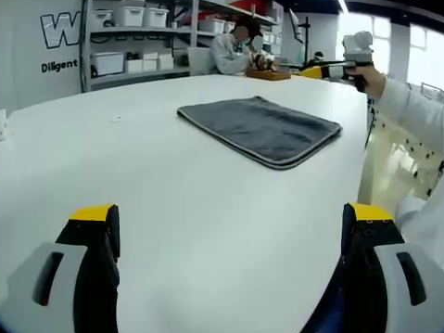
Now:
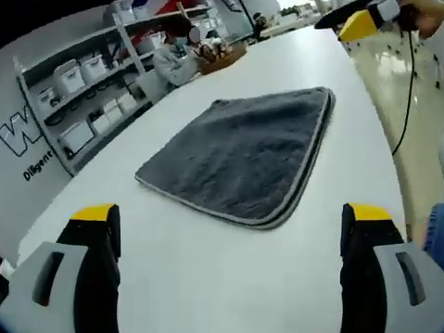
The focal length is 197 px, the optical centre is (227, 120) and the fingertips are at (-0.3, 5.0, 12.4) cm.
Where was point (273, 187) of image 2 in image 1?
[286, 151]
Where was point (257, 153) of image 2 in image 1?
[281, 134]
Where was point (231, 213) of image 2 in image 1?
[255, 151]
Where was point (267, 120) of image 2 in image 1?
[294, 122]
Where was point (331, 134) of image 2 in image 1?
[330, 147]
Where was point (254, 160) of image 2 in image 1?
[278, 136]
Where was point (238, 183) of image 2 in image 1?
[264, 141]
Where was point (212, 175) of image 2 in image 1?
[246, 132]
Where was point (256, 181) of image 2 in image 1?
[276, 144]
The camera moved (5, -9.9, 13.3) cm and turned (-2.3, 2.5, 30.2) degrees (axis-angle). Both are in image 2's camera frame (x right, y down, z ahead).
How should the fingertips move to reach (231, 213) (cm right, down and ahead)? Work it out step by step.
Same point in image 1: (255, 151)
Lens distortion: too large to triangulate
Depth by eye ≈ 22.1 cm
Right of the camera ≈ 0.4 cm
Down from the camera ≈ 11.3 cm
Offset = (right, down, depth) − fingertips = (0.4, 11.3, 22.1) − (-0.3, 5.0, 12.4) = (0.7, 6.3, 9.7) cm
Between the fingers? no
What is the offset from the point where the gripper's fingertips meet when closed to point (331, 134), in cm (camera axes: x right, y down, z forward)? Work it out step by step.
Same point in image 1: (330, 147)
Lens distortion: too large to triangulate
Depth by eye ≈ 27.3 cm
Right of the camera ≈ 16.0 cm
Down from the camera ≈ 2.2 cm
Offset = (right, down, depth) − fingertips = (16.0, 2.2, 27.3) − (-0.3, 5.0, 12.4) = (16.3, -2.8, 14.9) cm
Between the fingers? no
